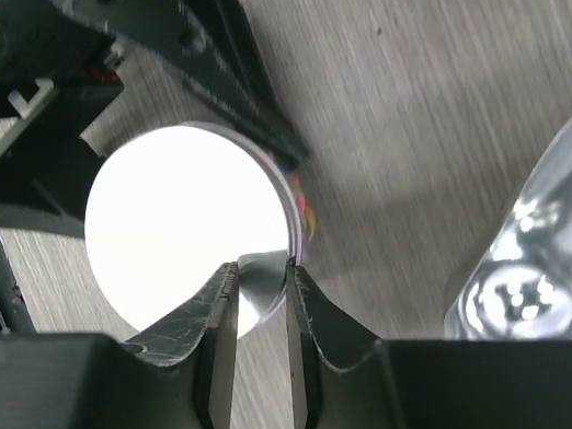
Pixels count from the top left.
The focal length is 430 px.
From the look of it, pixel (229, 316) is 11 cm from the camera.
Measured from the camera, pixel (151, 265) is 16 cm away.
Between pixel (126, 139) and pixel (315, 357), the one that comes first in depth is pixel (315, 357).
Depth-wise, of pixel (252, 45) and pixel (246, 315), the nearer is pixel (246, 315).
The distance between the camera and pixel (55, 61) comes out to 14 cm.
The Euclidean distance from pixel (252, 45) to pixel (126, 139) measures 9 cm.
